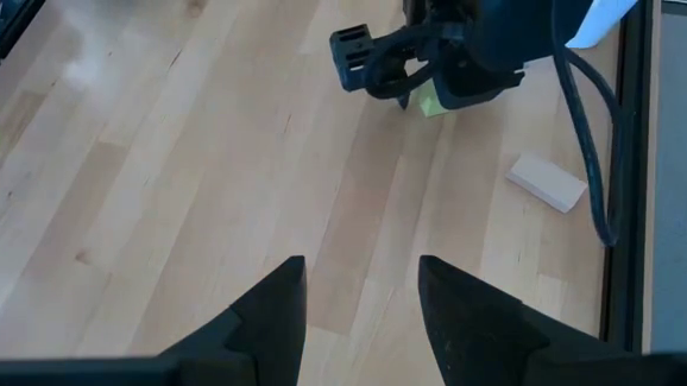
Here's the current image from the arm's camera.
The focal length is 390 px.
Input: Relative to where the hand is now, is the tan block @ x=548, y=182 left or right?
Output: Right.
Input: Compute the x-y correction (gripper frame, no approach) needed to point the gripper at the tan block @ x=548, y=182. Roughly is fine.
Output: Right by 19 cm; down by 4 cm.
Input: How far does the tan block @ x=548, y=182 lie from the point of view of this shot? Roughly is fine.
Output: 35 cm.
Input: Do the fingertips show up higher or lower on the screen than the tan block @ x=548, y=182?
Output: Lower.
